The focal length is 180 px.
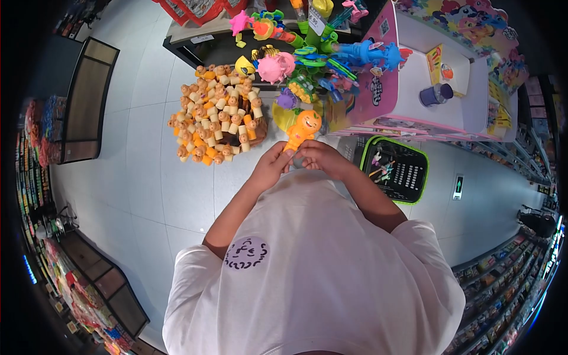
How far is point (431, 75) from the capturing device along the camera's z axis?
0.434m

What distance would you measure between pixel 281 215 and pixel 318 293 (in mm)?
166

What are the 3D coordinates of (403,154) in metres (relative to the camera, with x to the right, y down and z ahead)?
(0.813, -0.155, 1.166)

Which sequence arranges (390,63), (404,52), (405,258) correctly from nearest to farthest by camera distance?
(405,258) → (390,63) → (404,52)

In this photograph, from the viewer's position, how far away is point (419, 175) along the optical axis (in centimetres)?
102.8

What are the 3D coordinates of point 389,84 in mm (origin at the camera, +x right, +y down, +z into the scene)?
(242, -227, 368)

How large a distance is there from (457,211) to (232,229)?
2.277 meters

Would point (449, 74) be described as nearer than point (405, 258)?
No

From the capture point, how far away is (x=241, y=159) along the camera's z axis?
132.4cm

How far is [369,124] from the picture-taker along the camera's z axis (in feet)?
2.281

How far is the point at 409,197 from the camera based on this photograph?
1051mm

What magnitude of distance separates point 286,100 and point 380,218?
42.0cm

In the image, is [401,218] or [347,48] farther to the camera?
[401,218]

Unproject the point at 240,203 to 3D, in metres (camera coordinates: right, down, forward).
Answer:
(-0.120, 0.065, 0.402)

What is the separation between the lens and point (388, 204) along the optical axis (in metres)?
0.379

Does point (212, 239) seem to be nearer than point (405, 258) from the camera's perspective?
No

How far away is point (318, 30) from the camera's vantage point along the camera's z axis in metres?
0.259

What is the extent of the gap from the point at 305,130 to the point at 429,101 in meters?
0.422

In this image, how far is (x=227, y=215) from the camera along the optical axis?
396 mm

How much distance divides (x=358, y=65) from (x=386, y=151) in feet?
3.467

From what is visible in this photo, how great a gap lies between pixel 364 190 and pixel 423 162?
93.1 centimetres

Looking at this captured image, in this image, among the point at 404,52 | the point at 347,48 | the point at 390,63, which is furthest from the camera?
the point at 404,52

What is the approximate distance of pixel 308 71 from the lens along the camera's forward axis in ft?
1.521
